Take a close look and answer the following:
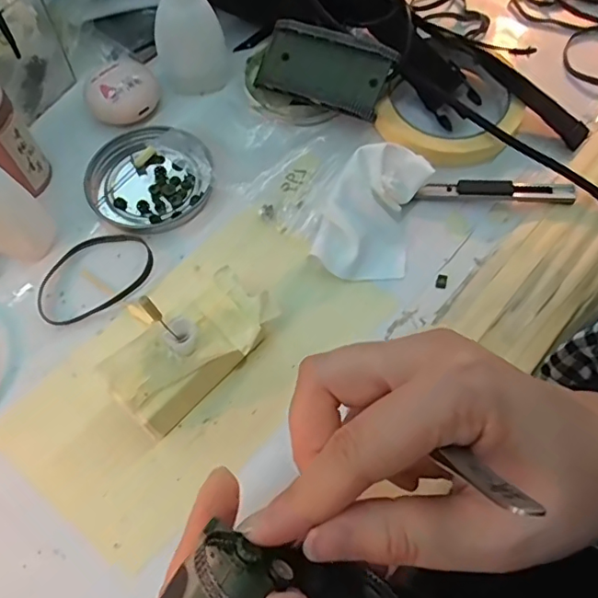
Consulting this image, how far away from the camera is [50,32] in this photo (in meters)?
0.351

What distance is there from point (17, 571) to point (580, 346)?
10.67 inches

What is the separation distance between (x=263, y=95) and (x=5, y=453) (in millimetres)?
273

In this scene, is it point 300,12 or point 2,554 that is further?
point 300,12

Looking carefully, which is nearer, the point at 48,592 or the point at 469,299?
the point at 48,592

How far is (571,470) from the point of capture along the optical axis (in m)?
0.158

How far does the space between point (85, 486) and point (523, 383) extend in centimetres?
20.8

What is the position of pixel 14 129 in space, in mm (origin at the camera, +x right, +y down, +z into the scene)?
(-163, -97, 302)

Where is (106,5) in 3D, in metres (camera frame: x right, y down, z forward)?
(-0.145, -0.221, 0.397)

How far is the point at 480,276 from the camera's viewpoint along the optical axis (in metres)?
0.304

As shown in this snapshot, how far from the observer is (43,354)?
0.290m

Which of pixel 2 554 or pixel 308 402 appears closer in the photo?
pixel 308 402

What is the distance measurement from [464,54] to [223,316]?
9.91 inches

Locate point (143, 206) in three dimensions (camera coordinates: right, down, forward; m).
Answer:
(-0.096, -0.057, 0.327)

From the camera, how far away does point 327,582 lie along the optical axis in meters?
0.171

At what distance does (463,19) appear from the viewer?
40.1 centimetres

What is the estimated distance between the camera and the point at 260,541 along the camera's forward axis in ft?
0.530

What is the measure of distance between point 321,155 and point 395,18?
0.339 feet

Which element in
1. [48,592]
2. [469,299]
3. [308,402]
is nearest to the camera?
[308,402]

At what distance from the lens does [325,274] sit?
30.0 centimetres

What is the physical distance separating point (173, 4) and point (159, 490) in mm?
285

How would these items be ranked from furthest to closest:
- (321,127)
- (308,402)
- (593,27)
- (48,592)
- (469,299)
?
(593,27)
(321,127)
(469,299)
(48,592)
(308,402)

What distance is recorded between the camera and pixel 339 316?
0.294m
